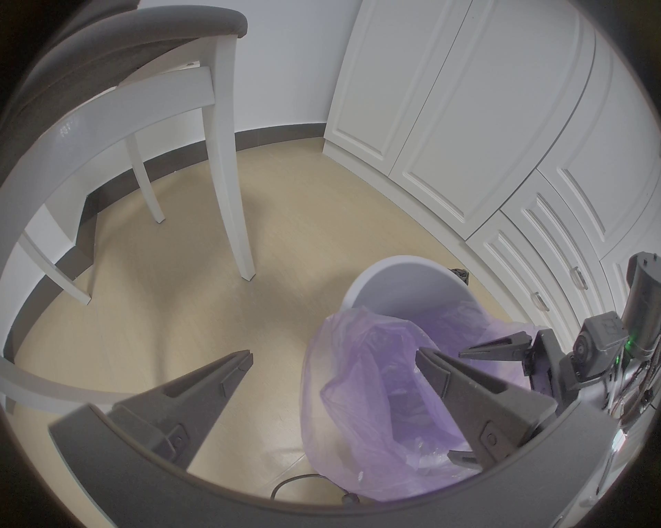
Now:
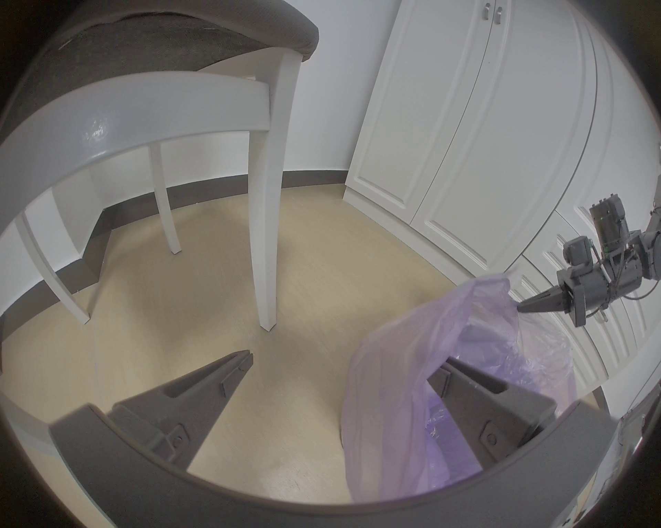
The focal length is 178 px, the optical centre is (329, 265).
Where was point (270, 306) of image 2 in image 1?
[245, 256]
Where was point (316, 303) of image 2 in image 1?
[292, 253]
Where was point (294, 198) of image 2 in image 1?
[271, 155]
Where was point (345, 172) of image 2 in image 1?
[323, 125]
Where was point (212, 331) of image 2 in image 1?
[199, 286]
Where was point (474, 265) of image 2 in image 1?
[452, 218]
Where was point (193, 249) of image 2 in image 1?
[176, 215]
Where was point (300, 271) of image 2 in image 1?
[277, 225]
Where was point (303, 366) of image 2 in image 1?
[280, 309]
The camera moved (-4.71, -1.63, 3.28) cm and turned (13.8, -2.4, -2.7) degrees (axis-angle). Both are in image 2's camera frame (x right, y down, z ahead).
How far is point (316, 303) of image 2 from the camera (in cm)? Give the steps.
Match in image 1: (292, 253)
Lens distortion: small
Without the rotation = (292, 253) rotated by (-13.8, 2.4, 2.7) degrees = (299, 295)
Parallax in x = 299 - 316 = -17 px
Pixels from centre = 299 - 329 = -30 px
Depth = (focal length × move right - pixels from centre × move ahead) / parallax = (178 × (-4.71) - (-30) × 3.28) / (-17) = (-838.38 - (-98.4)) / (-17) = -739.98 / (-17) = 43.5 cm
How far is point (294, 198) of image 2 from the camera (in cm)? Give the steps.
Match in image 1: (271, 155)
Lens distortion: too large to triangulate
Estimated depth ≈ 81.2 cm
